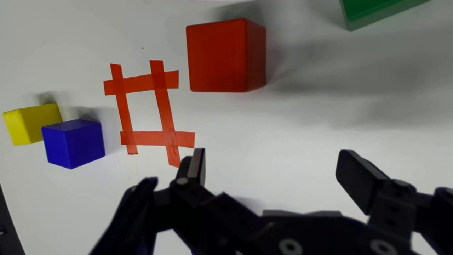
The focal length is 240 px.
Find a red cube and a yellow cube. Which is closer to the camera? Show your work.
Red cube: pixel (225, 43), depth: about 17.0 cm
Yellow cube: pixel (26, 119), depth: about 33.0 cm
Compare the depths: 17.0 < 33.0
Closer: red cube
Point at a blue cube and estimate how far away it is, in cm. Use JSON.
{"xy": [73, 136], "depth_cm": 29.9}
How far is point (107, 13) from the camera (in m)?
0.279
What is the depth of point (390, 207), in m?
0.090
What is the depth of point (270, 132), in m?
0.226
